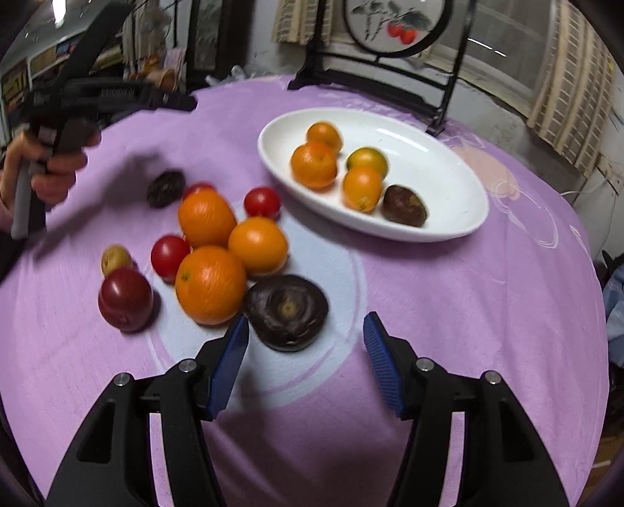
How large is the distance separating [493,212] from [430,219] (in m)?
0.13

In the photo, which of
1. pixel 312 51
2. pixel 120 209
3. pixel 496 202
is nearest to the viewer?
pixel 120 209

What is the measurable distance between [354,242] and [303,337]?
94mm

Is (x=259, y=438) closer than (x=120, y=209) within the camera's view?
Yes

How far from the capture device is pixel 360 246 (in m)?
0.19

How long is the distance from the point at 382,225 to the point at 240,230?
0.09 meters

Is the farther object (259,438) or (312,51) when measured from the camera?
(312,51)

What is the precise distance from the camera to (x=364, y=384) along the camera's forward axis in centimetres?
12.2

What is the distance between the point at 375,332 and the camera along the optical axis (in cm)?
10.1

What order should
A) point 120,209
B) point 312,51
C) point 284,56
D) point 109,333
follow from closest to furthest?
point 109,333 → point 120,209 → point 312,51 → point 284,56

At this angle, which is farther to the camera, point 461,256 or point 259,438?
point 461,256

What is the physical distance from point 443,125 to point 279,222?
46.1cm

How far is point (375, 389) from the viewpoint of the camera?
0.394 feet

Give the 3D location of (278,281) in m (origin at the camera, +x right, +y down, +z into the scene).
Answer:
(-0.019, 0.016, 0.135)

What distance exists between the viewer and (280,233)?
0.15 meters

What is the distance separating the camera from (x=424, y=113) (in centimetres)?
41.0

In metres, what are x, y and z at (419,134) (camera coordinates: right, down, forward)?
(0.155, -0.171, 0.298)

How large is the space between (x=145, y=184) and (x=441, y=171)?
354mm

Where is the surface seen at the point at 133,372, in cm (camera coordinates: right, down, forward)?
(-10.6, 7.1, 10.4)

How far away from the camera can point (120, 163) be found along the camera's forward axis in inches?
9.35

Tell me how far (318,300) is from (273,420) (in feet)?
0.23

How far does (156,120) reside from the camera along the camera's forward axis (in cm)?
31.8

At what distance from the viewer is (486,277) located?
0.18 metres
